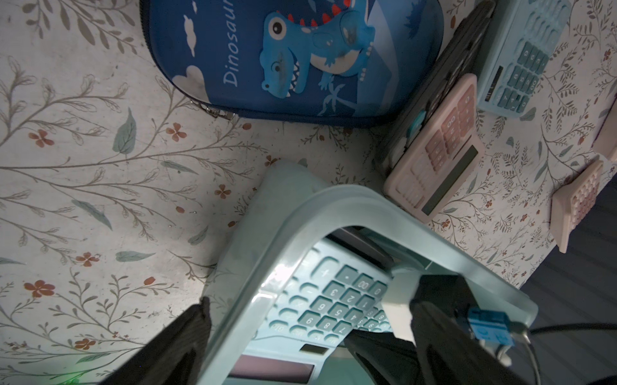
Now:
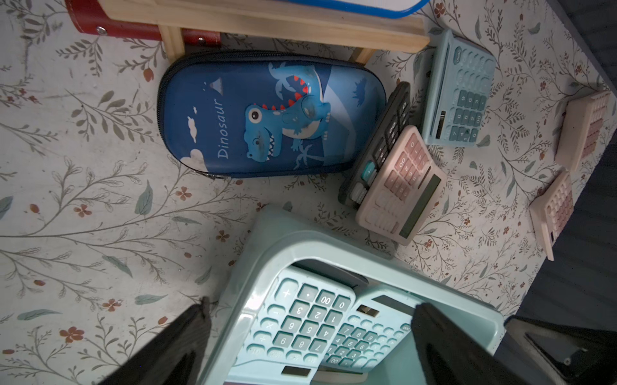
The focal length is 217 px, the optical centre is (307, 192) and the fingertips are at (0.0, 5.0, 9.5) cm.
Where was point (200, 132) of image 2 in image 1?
[201, 43]
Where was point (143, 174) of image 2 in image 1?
[123, 98]
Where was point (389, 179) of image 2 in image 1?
[432, 140]
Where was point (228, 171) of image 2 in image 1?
[236, 106]
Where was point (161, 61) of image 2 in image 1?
out of view
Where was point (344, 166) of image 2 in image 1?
[378, 120]
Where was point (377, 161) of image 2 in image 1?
[427, 114]
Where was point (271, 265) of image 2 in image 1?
[305, 231]
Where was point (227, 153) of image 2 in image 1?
[236, 79]
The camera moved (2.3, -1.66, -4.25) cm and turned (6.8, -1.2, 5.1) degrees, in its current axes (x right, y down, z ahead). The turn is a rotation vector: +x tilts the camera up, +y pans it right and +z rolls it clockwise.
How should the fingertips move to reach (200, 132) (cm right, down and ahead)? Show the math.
In image 1: (201, 43)
Lens distortion: small
Corrected for the turn = (201, 43) rotated by (-6.8, 1.2, -5.1) degrees = (203, 88)
Parallax in y = 88 - 132 = -44 px
Pixels from centre = 88 - 192 = -104 px
Depth = (focal length * move down - pixels from centre * move ahead) / parallax = (217 * (-1.66) - (-104) * (-4.25)) / (-44) = (-360.22 - 442) / (-44) = -802.22 / (-44) = 18.2 cm
Right of the camera ≈ -9.0 cm
Down from the camera ≈ -4.7 cm
Offset = (right, down, depth) - fingertips = (-9.0, -4.7, 18.2) - (0.0, 5.0, 9.5) = (-9.0, -9.7, 8.7) cm
Between the fingers? no
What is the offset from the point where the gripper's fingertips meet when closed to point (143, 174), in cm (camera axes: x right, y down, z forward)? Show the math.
In image 1: (123, 98)
Lens distortion: small, but non-square pixels can throw off triangulation
Depth by eye ≈ 21.3 cm
Right of the camera = (x - centre x) * depth / focal length = (143 - 307) * 21.3 / 217 = -16.1 cm
Down from the camera = (y - centre y) * depth / focal length = (174 - 192) * 21.3 / 217 = -1.8 cm
Offset = (right, down, depth) - fingertips = (-16.1, -1.8, 21.3) - (0.0, 5.0, 9.5) = (-16.1, -6.8, 11.8) cm
Between the fingers? no
